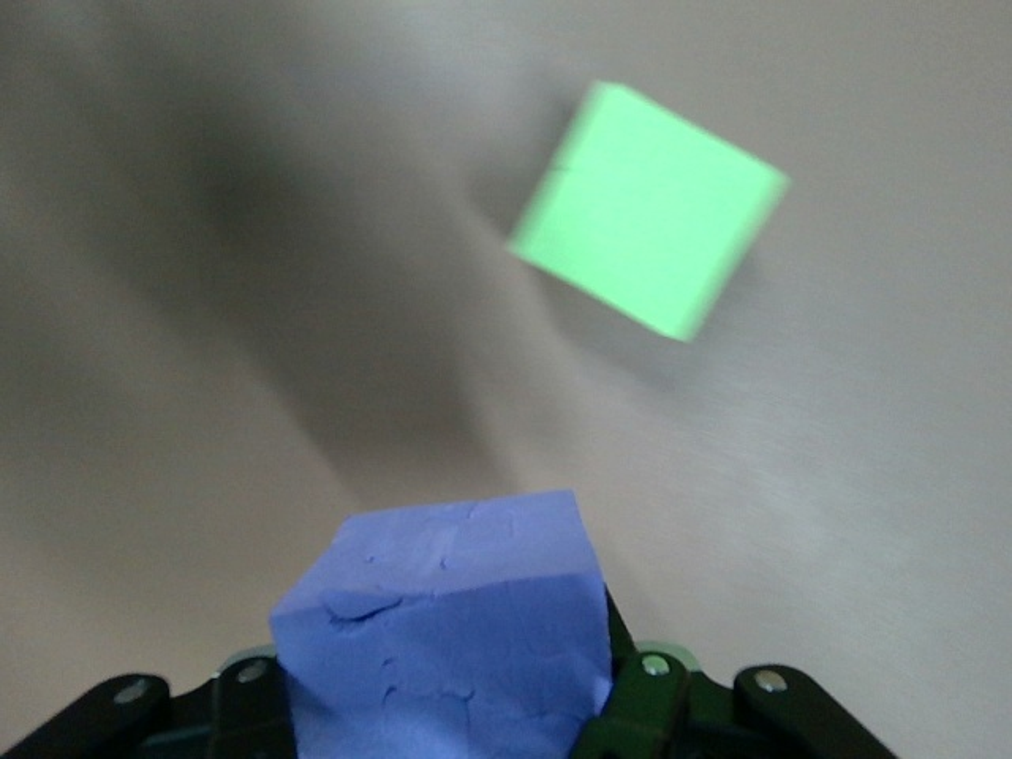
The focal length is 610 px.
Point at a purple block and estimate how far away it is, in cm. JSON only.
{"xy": [445, 633], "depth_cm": 11.0}
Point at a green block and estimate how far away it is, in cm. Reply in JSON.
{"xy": [649, 206], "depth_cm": 19.0}
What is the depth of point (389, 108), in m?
0.25
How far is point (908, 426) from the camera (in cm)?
25.1
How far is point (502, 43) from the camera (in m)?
0.24
